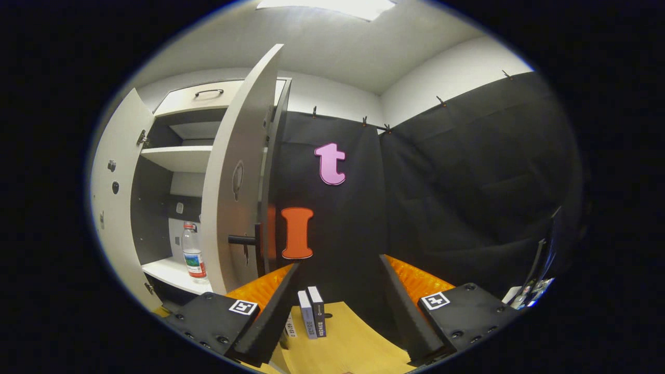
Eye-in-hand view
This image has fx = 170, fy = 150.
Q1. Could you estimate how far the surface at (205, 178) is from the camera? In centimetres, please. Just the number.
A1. 11.2

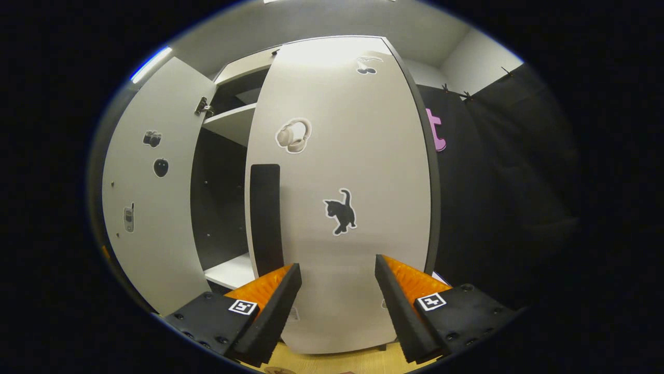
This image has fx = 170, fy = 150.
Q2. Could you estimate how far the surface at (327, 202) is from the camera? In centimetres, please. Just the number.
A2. 19.1

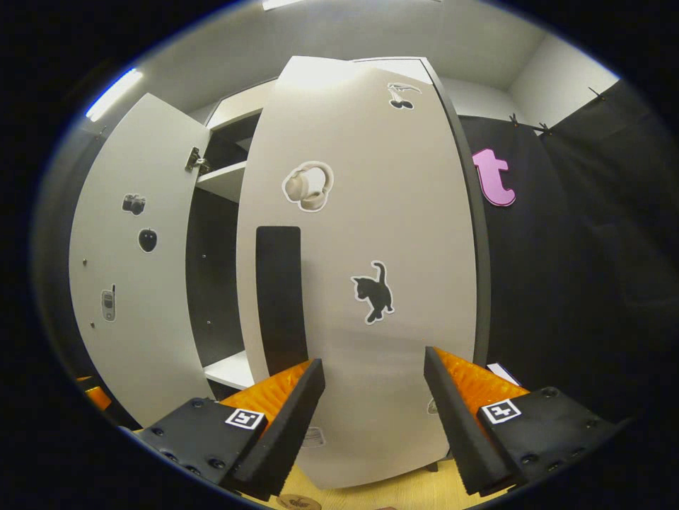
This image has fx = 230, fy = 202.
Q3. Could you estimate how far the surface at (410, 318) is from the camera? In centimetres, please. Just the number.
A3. 20.9

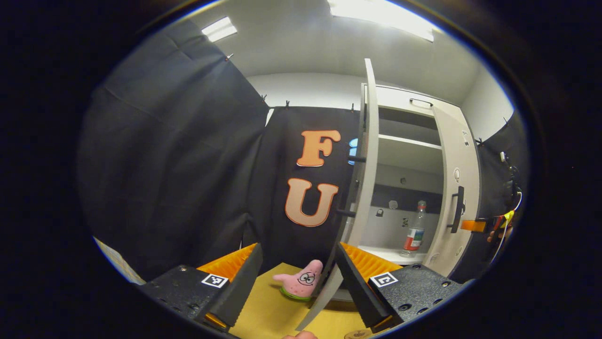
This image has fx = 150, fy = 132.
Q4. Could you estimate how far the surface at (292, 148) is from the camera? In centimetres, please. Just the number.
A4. 104.3

